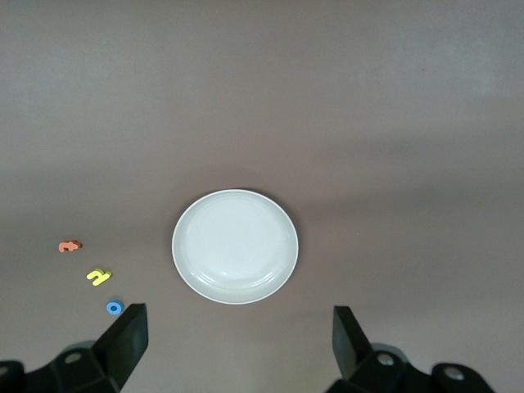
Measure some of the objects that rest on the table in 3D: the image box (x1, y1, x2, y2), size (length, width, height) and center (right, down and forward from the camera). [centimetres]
1. white plate: [172, 189, 298, 305], [19.4, 19.1, 1.7], [-4.1, 8.3, 51.1] cm

